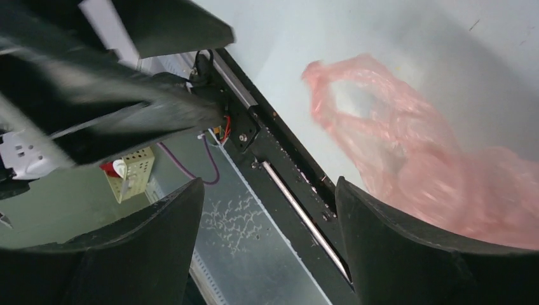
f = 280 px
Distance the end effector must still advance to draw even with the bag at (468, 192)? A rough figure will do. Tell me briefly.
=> 6 centimeters.
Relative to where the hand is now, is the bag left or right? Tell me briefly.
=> Hmm, right.
